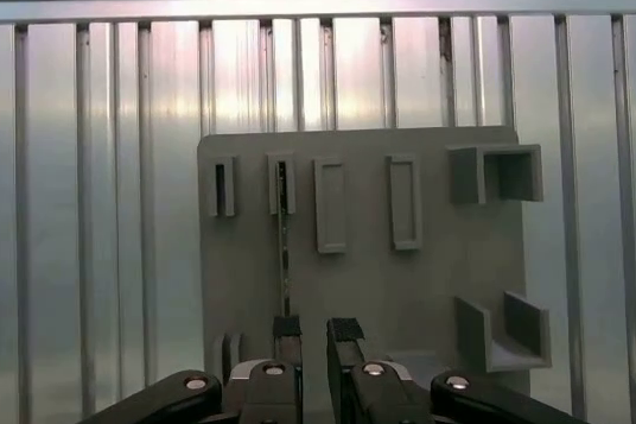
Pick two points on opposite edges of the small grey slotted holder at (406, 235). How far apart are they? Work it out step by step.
Real size: about 20.4 cm
Edges: (203, 276), (522, 263)
Size in pixels = sqrt((522 - 203)^2 + (276 - 263)^2) = 319 px
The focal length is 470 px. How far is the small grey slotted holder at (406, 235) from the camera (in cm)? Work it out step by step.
Distance from the camera = focal length * real size / size in pixels = 470 * 20.4 / 319 = 30.1 cm
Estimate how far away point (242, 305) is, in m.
0.29
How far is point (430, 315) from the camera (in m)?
0.30
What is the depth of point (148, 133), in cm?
30.6
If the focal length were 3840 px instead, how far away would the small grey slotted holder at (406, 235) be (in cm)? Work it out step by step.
Distance from the camera = focal length * real size / size in pixels = 3840 * 20.4 / 319 = 245.6 cm
